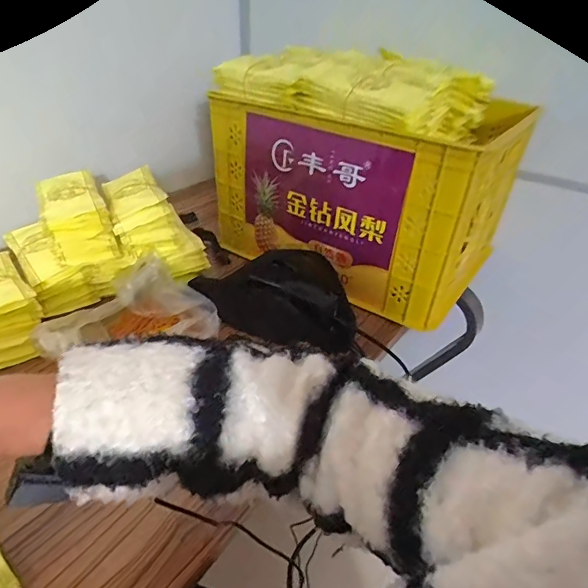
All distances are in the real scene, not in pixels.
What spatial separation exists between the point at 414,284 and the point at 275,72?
0.372m

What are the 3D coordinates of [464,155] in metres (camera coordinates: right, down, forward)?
(0.208, -0.169, 0.517)

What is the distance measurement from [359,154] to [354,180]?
37 millimetres

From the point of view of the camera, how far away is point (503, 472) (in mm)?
207

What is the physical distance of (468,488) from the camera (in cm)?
21.0

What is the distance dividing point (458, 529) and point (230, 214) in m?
0.682

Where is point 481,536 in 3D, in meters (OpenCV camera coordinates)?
(0.089, 0.115, 0.200)

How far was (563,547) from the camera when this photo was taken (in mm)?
152

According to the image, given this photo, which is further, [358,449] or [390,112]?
[390,112]

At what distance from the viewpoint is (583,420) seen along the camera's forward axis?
151.9cm

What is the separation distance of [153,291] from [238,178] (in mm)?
259

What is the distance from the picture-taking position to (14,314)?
53.9 cm

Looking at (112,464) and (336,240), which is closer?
(112,464)

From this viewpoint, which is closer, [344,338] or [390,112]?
[390,112]

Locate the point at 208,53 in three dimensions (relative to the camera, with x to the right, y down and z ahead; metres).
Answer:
(-0.213, -0.597, 1.049)

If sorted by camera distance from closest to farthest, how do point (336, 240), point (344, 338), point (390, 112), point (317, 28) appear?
point (390, 112) → point (344, 338) → point (336, 240) → point (317, 28)

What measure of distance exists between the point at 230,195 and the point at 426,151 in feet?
1.249

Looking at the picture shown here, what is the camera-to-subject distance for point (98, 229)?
60.0 centimetres

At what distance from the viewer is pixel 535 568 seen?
0.512 feet

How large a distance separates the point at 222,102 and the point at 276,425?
57.9 centimetres

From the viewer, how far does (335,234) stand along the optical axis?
66.3cm

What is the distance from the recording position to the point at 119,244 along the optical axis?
0.640 m

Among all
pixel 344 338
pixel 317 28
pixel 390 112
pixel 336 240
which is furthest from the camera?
pixel 317 28
